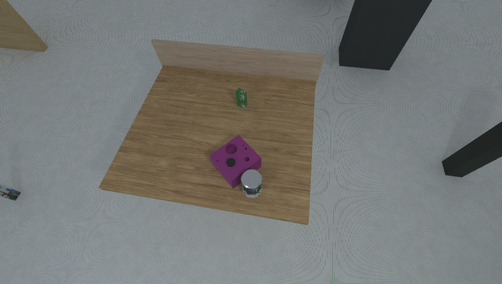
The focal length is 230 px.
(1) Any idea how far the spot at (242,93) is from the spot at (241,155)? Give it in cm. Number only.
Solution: 29.9
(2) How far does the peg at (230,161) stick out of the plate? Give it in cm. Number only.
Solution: 0.8
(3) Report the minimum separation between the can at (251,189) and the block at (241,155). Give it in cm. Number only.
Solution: 1.1
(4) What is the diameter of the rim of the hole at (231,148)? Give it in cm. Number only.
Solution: 4.7
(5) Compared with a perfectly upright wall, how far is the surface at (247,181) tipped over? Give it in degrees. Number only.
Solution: 89
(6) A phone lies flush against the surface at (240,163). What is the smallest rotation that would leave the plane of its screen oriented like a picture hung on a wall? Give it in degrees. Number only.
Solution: 90
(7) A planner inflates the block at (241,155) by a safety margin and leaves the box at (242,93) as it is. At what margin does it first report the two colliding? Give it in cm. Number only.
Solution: 19.6
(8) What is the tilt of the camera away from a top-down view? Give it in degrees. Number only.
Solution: 31
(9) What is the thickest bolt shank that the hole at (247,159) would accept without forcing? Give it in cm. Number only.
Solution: 1.9
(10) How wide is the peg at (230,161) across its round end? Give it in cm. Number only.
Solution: 3.4
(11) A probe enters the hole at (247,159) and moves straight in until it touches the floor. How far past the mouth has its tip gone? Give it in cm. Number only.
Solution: 1.7
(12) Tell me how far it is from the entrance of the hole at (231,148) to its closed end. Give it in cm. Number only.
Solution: 2.3
